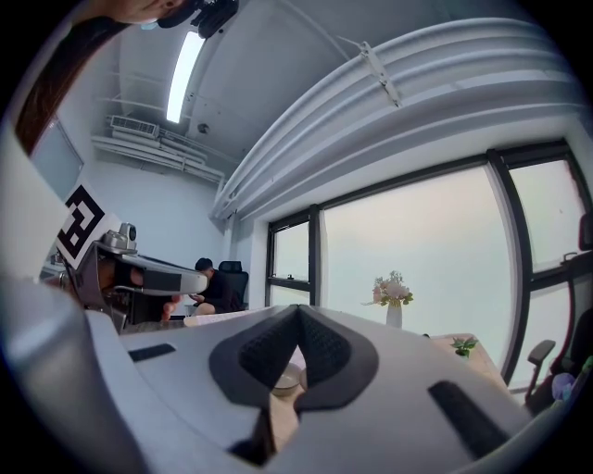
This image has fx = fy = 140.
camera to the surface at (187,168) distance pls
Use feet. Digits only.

6.7

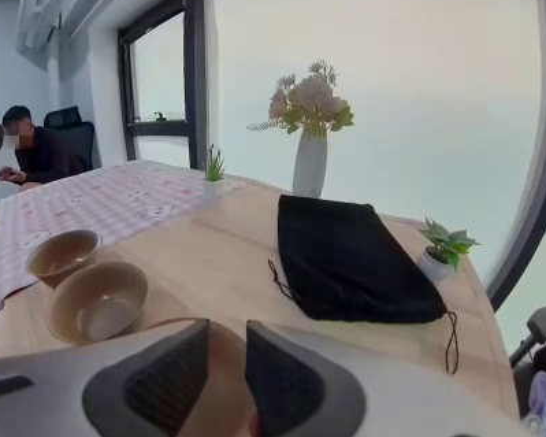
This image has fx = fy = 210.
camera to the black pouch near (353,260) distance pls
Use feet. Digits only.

1.1

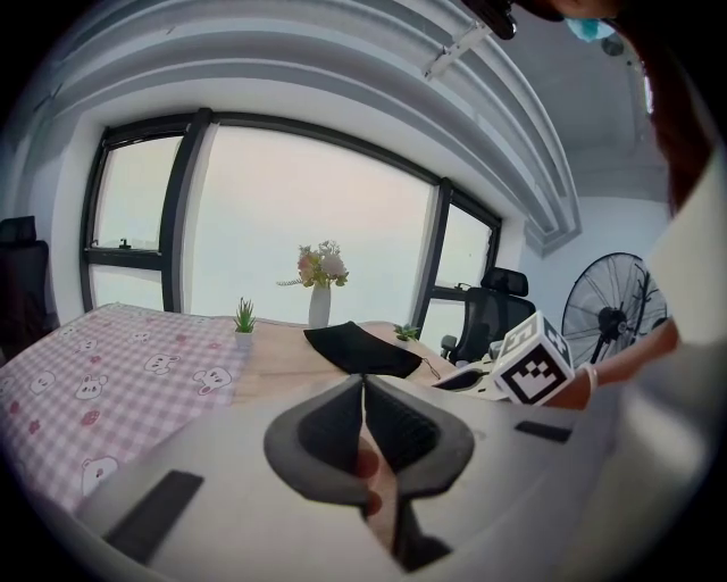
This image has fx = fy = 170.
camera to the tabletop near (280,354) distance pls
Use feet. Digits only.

1.5

